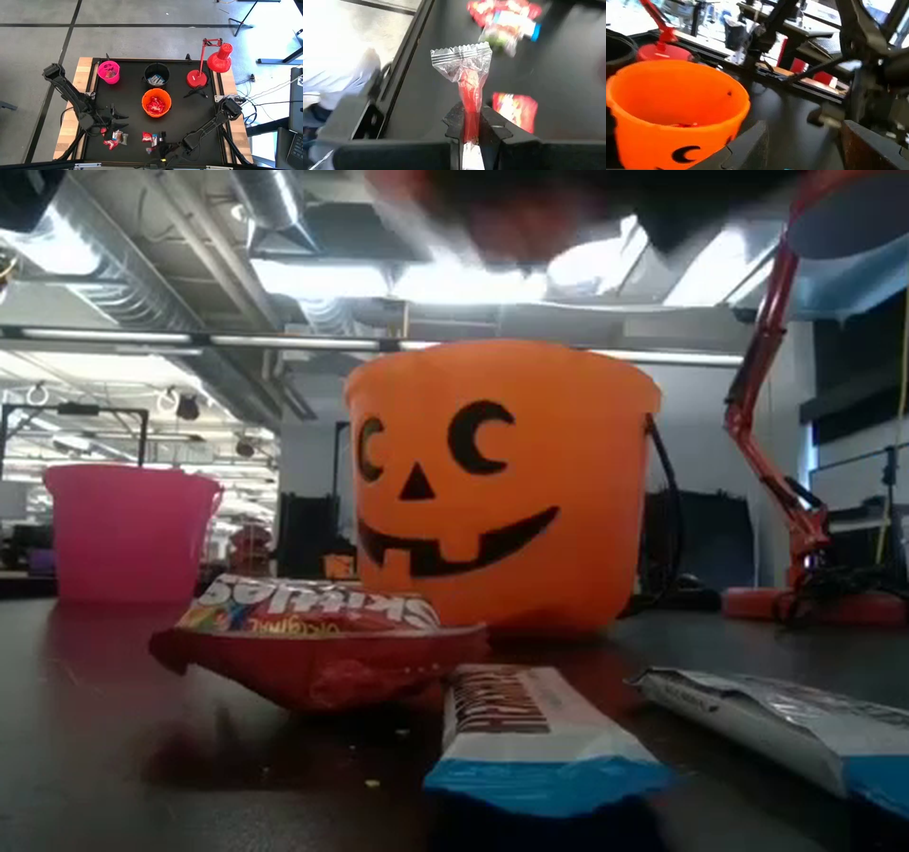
[INFO] estimated depth of pixel (762, 113) (mm): 541
[INFO] the orange bucket seen at (673, 114)-pixel (753, 151) closer to camera: pixel (753, 151)
[INFO] pixel (674, 6) / the orange bucket seen at (673, 114) distance (mm): 2855
